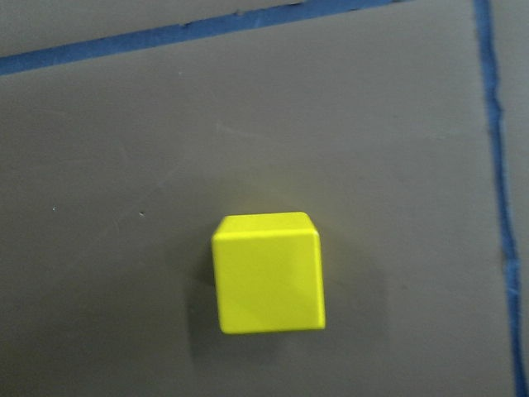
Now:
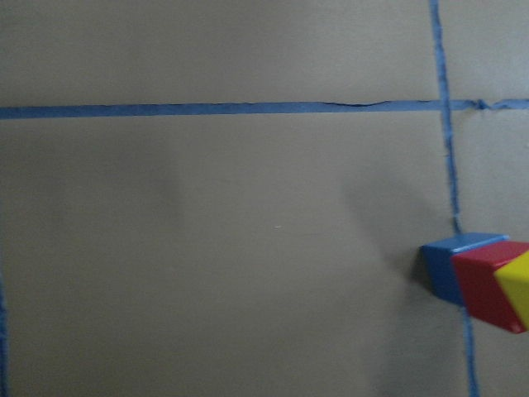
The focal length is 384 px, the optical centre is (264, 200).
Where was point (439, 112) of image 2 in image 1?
out of view
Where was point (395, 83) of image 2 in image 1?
out of view
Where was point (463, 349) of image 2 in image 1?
out of view
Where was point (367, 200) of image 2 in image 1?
out of view
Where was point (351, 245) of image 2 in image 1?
out of view
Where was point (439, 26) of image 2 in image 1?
out of view
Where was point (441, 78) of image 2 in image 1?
out of view
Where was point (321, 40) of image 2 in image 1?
out of view
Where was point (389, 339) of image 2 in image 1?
out of view
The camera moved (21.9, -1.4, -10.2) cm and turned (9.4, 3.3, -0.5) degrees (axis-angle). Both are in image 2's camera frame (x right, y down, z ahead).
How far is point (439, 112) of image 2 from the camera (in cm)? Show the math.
Same point in image 1: out of view, so can't triangulate
Estimated depth: about 34.9 cm
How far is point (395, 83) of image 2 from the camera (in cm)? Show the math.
Same point in image 1: out of view, so can't triangulate
Estimated depth: about 34.8 cm
